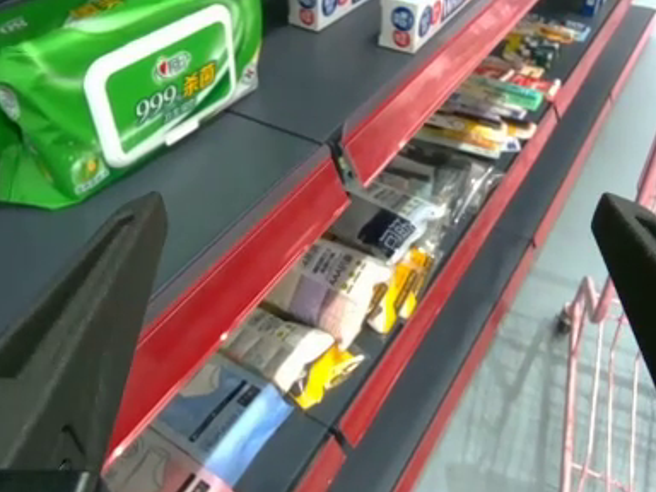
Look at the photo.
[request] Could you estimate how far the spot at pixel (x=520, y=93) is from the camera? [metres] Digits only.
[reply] 1.151
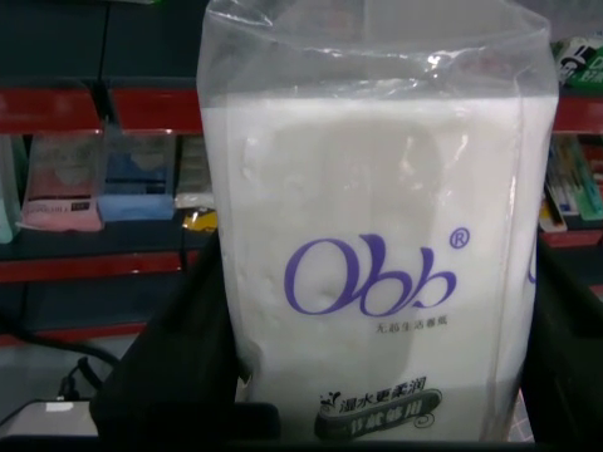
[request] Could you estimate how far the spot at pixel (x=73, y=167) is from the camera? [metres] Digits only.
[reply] 0.717
